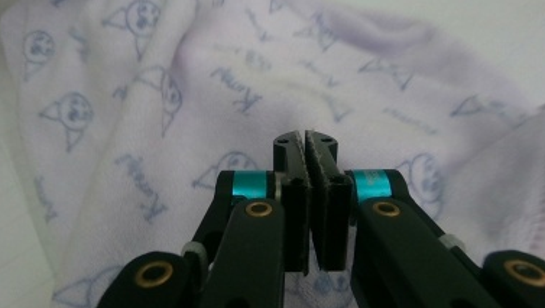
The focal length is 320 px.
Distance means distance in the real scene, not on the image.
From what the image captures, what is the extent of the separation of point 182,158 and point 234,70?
0.189 feet

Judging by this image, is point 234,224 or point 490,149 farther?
point 490,149

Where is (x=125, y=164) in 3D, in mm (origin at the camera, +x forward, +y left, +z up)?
(140, 66, -4)

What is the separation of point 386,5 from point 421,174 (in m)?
0.159

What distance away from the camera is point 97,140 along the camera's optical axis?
0.163 meters

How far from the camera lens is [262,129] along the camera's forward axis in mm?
161

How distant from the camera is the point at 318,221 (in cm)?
8.6

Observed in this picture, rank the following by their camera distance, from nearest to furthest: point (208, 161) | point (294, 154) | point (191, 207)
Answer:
point (294, 154) → point (191, 207) → point (208, 161)

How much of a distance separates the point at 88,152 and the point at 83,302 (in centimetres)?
8.1

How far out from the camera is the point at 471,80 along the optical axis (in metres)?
0.173

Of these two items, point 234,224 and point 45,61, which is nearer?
point 234,224

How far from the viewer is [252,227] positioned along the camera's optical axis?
66 millimetres

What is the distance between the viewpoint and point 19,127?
0.172 m

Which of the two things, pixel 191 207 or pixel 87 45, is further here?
pixel 87 45

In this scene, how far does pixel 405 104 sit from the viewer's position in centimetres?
17.1

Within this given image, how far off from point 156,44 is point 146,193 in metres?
0.087

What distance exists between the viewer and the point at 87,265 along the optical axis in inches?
4.46

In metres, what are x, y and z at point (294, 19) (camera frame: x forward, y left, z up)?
(0.203, -0.014, 0.088)

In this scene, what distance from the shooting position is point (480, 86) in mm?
171

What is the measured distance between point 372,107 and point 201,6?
0.118 metres

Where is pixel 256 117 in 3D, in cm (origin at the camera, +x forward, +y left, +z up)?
(16.3, 0.8, 1.9)

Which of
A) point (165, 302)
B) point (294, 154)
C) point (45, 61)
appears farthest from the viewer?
point (45, 61)

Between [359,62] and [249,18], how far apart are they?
75mm
